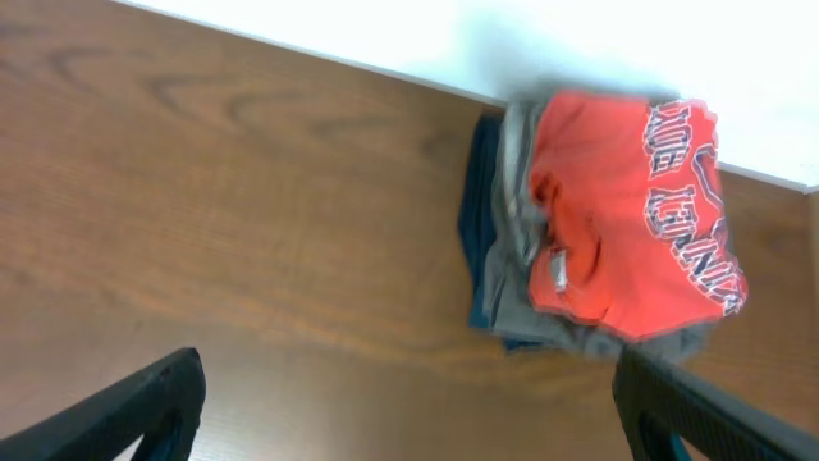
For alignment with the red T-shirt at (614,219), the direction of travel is right.
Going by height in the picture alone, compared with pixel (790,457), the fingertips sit higher.
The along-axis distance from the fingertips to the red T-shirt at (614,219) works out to 279 millimetres.
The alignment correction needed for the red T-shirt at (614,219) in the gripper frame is 190 millimetres right and 79 millimetres down.
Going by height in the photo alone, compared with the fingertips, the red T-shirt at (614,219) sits higher.
